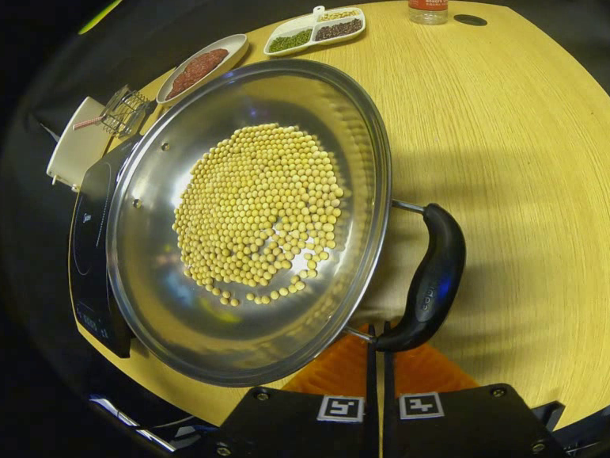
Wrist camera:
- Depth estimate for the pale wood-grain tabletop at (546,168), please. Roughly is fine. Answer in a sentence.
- The range from the camera to the pale wood-grain tabletop at (546,168) is 127 millimetres.
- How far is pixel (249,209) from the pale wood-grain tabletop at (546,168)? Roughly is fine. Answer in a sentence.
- In the real scene, pixel (249,209) and the pale wood-grain tabletop at (546,168) are separated by 253 millimetres, point to point.
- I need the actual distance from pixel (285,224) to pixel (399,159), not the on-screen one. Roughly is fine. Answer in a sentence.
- The 3D distance between pixel (285,224) and pixel (399,159) comes to 107 millimetres.
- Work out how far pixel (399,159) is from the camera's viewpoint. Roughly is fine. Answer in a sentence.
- Pixel (399,159) has a depth from the camera of 182 millimetres.
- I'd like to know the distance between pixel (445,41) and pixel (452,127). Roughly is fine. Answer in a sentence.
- Pixel (445,41) and pixel (452,127) are 189 millimetres apart.
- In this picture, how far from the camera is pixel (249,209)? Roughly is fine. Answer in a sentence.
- The estimated depth of pixel (249,209) from the camera is 211 millimetres.
